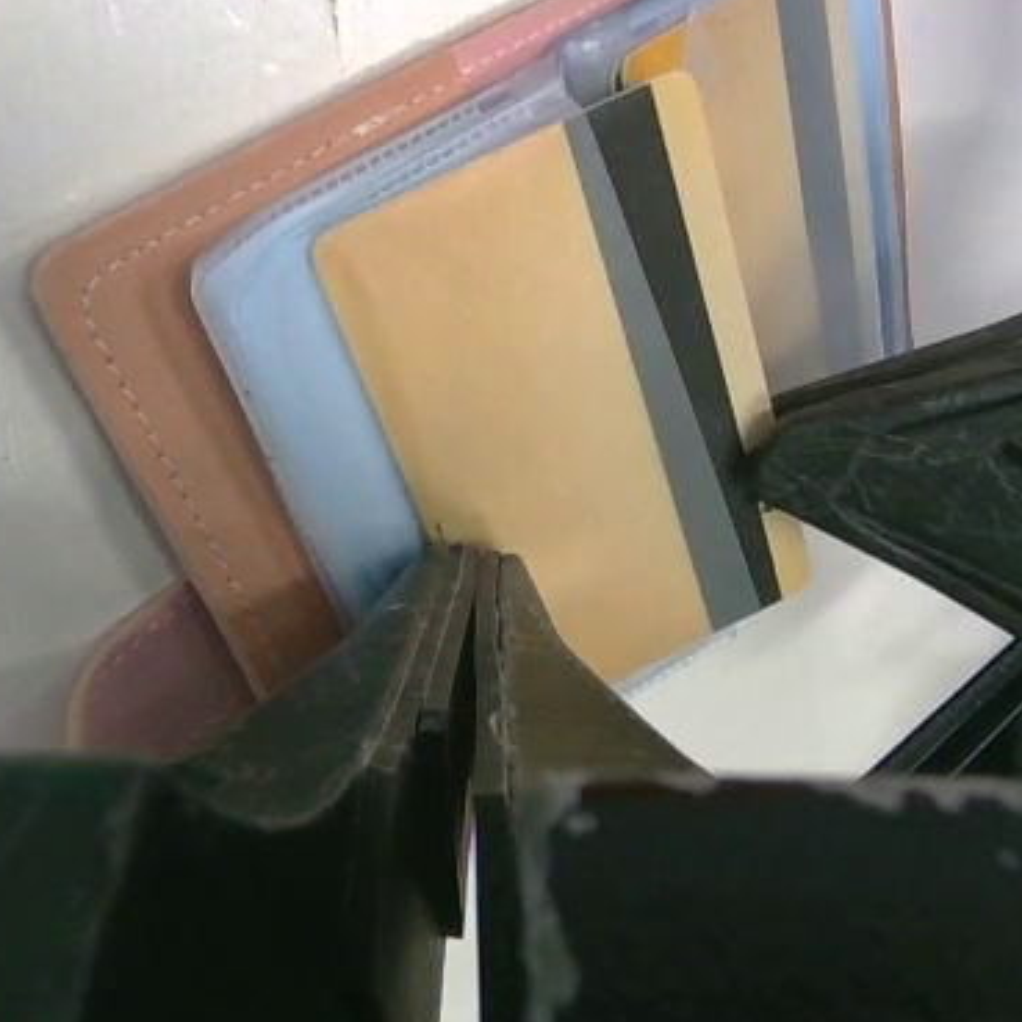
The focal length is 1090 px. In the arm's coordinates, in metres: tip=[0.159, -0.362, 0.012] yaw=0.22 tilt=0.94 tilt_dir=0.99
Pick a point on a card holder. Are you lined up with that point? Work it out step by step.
Card holder: pixel (134, 380)
Where the gripper would land if lowered vertically: (435, 547)
Gap right in the picture ≈ -0.043 m
Gap up in the picture ≈ 0.032 m
Picture right, in the arm's axes = (cos(yaw), sin(yaw)) = (cos(0.22), sin(0.22)) = (0.976, 0.218)
Picture up, in the arm's axes = (-sin(yaw), cos(yaw)) = (-0.218, 0.976)
Move = gap right × picture right + gap up × picture up = -0.043 × (0.976, 0.218) + 0.032 × (-0.218, 0.976) = (-0.049, 0.022) m
Target = tip + move = (0.159, -0.362) + (-0.049, 0.022) = (0.110, -0.340) m
Distance to move = √((-0.049)² + 0.022²) = 0.054 m
Lined up (within 0.02 m)? 0.054 ≥ 0.02, so no
